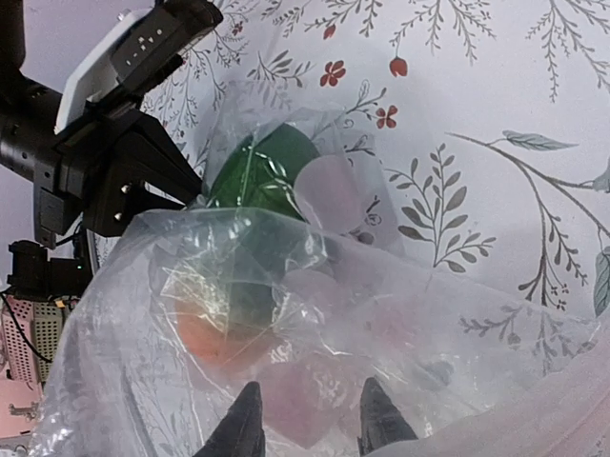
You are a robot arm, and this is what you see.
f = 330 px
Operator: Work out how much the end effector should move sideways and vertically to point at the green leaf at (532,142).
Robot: 82 millimeters right and 75 millimeters up.
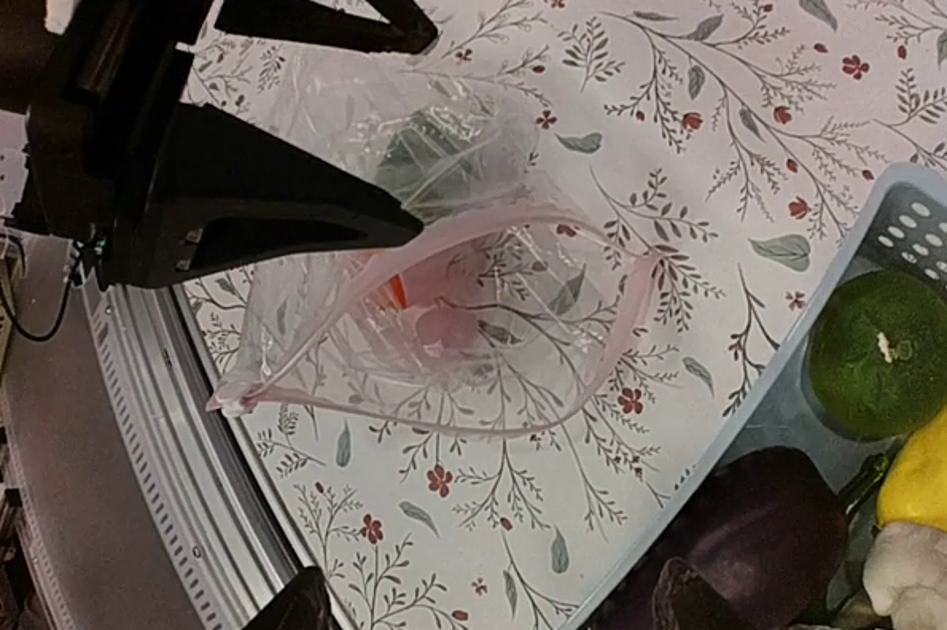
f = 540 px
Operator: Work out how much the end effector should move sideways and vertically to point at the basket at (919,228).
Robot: 185 millimeters right and 46 millimeters up.
